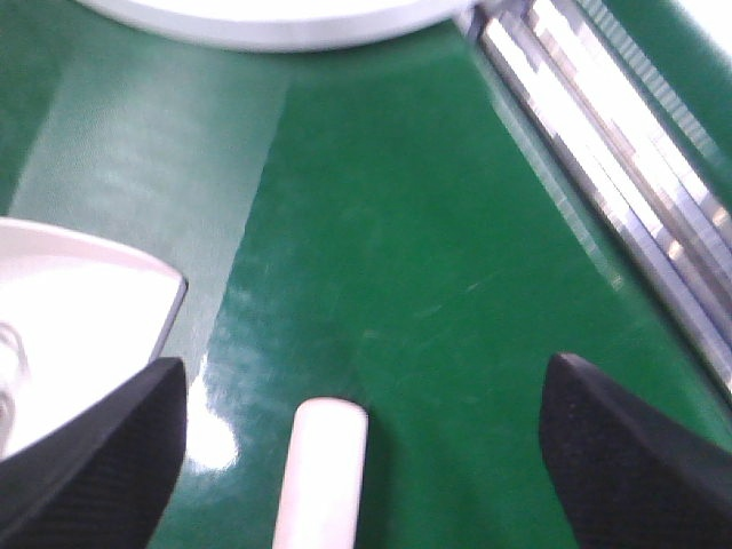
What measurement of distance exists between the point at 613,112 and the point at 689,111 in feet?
0.182

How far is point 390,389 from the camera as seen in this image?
0.353 m

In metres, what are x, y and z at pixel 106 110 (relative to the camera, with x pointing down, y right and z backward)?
(-0.106, -0.186, -0.409)

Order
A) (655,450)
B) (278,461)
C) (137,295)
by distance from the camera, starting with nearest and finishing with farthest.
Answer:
(655,450), (278,461), (137,295)

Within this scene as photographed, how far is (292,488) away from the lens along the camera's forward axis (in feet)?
0.924

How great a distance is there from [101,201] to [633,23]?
419mm

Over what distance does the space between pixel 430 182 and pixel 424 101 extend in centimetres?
6.5

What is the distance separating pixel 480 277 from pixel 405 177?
8.7cm

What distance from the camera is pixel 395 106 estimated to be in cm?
41.4

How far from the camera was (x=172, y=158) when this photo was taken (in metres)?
0.398

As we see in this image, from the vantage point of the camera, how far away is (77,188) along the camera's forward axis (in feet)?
1.281

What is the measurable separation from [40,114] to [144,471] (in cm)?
39.0

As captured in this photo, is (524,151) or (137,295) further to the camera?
(524,151)

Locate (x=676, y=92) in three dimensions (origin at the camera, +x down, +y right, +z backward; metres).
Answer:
(-0.123, 0.231, -0.425)

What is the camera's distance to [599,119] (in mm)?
418

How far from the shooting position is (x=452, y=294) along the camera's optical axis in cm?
37.2

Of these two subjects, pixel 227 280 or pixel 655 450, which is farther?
pixel 227 280

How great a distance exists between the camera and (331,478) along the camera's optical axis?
0.283 m

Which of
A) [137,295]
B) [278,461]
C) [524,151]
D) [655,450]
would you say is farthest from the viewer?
[524,151]

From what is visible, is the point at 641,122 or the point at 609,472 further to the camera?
the point at 641,122

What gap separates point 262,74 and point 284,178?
8.5cm

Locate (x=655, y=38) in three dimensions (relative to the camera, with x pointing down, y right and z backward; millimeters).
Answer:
(-169, 223, -440)

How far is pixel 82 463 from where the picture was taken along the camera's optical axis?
0.080m
